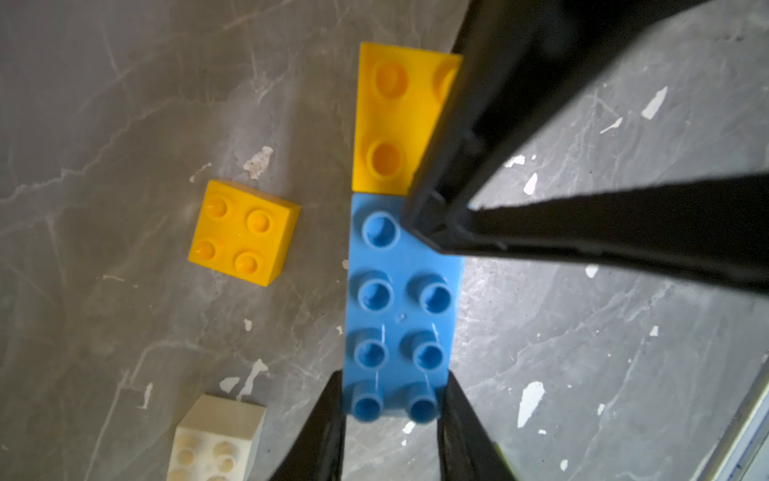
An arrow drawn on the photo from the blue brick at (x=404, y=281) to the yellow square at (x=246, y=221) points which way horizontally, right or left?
Left.
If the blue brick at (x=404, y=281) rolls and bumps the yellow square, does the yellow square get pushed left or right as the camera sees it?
Left.
